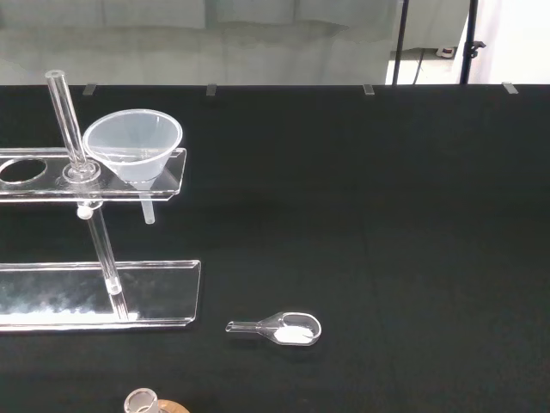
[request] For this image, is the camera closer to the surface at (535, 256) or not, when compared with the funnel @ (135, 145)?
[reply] no
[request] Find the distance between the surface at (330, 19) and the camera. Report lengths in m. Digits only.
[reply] 1.294
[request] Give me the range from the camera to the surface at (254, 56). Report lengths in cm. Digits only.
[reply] 134.7
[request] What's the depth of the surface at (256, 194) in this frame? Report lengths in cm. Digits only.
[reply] 78.4
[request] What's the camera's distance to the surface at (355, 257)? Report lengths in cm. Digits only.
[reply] 68.7
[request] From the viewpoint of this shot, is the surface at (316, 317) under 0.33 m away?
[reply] no
